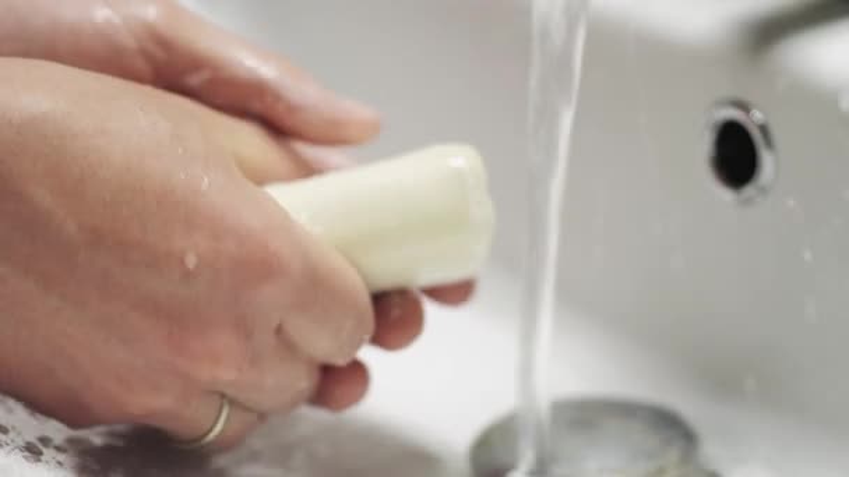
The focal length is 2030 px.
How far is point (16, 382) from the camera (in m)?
0.527
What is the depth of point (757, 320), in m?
0.619
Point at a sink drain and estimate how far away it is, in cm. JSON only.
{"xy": [742, 149], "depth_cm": 60.9}
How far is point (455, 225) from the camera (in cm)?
55.1
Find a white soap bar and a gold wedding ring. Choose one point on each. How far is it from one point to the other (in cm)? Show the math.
White soap bar: pixel (401, 215), depth ≈ 55.0 cm
Gold wedding ring: pixel (212, 428), depth ≈ 56.8 cm
Offset across the image ≈ 8.0 cm
Depth offset = 56.8 − 55.0 = 1.8 cm
Straight-line distance = √(offset across the image² + depth offset²) = √(8.0² + 1.8²) = 8.2 cm
